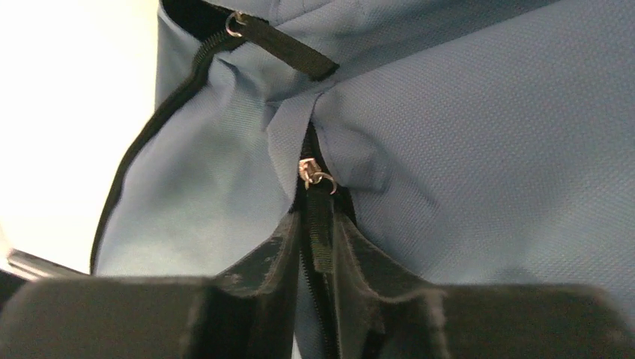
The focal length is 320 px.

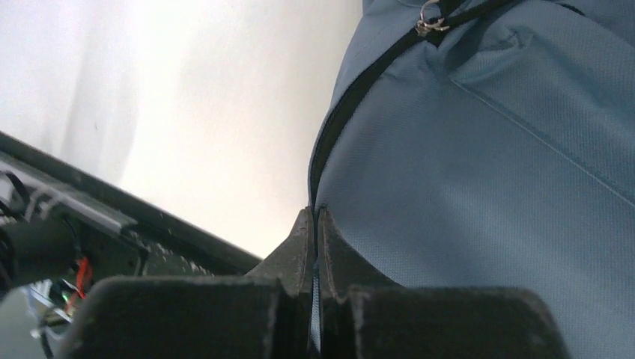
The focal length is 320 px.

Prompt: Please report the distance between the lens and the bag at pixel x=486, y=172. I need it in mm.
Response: 211 mm.

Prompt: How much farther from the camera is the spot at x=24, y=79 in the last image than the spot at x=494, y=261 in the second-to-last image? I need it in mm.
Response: 259 mm.

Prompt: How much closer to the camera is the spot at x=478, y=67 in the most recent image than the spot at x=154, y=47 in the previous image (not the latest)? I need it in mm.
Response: 52 mm.

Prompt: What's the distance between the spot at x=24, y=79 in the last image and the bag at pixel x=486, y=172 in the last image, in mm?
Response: 493 mm.

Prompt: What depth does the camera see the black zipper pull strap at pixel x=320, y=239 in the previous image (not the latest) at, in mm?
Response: 132 mm.

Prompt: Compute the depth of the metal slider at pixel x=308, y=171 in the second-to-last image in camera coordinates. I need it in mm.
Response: 130 mm.

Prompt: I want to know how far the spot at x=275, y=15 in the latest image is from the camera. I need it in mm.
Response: 268 mm.

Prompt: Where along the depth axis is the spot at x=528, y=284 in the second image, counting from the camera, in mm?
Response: 206 mm.

